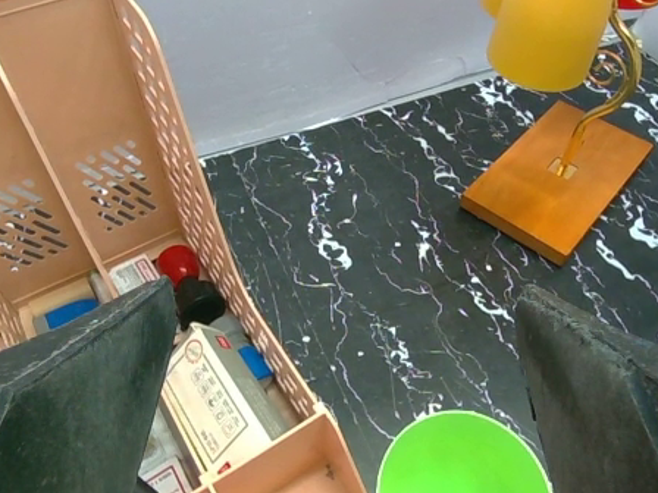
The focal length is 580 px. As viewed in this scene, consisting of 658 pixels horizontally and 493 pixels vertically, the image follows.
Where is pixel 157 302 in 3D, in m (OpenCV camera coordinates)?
(-0.040, 0.013, 0.138)

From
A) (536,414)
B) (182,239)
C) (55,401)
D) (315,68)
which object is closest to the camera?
(55,401)

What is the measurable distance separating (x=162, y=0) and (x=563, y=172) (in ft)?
1.438

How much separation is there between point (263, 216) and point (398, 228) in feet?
0.456

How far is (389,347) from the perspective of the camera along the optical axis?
1.640 feet

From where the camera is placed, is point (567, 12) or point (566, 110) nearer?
point (567, 12)

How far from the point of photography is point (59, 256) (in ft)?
1.641

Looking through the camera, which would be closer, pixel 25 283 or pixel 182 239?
pixel 25 283

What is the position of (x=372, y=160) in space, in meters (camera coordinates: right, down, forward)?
(0.049, -0.097, 0.645)

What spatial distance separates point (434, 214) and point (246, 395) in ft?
0.933

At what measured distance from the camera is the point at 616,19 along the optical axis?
45.7cm

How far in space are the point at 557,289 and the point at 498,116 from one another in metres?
0.254

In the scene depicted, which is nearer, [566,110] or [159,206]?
[159,206]

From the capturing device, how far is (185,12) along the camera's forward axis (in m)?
0.555

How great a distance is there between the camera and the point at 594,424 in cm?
9.9

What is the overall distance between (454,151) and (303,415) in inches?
14.21

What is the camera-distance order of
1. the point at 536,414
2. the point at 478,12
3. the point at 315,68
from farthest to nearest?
the point at 478,12 → the point at 315,68 → the point at 536,414

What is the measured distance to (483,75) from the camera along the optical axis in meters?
0.745

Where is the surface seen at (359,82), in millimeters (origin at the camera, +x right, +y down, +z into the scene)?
(37, -201, 699)

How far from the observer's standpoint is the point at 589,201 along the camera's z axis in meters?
0.577

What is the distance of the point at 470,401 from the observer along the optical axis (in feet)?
1.538

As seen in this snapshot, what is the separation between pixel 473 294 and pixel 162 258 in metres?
0.285

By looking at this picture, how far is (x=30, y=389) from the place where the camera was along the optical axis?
0.085m
